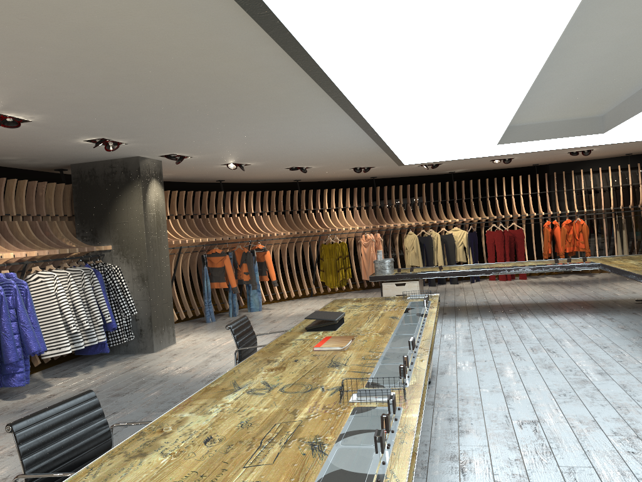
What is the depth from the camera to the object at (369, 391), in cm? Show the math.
Edges: (339, 391), (405, 388)
Physical size across the line of sight ~ 30.5 cm
Size in the image = sqrt((405 - 339)**2 + (391 - 388)**2) = 66 px
Focal length ~ 560 px
Depth = focal length * physical size / size in the image = 560 * 30.5 / 66 = 258.8 cm
